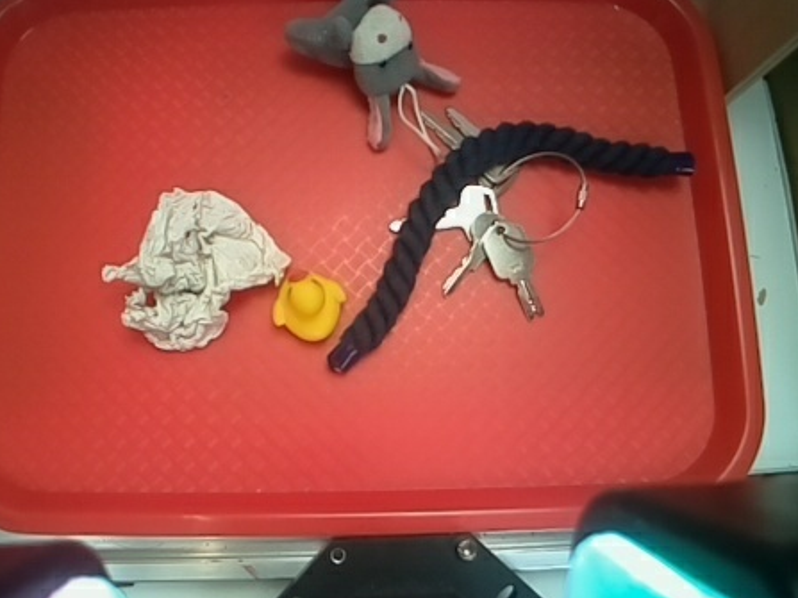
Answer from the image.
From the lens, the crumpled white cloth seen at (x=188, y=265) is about 27.6 cm away.
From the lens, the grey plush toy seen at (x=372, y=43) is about 27.8 cm away.
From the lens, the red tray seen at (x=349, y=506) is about 27.4 cm away.
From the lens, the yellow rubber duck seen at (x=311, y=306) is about 27.8 cm away.
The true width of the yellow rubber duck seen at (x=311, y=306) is 3.2 cm.
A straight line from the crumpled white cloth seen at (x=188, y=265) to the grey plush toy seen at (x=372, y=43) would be 13.8 cm long.
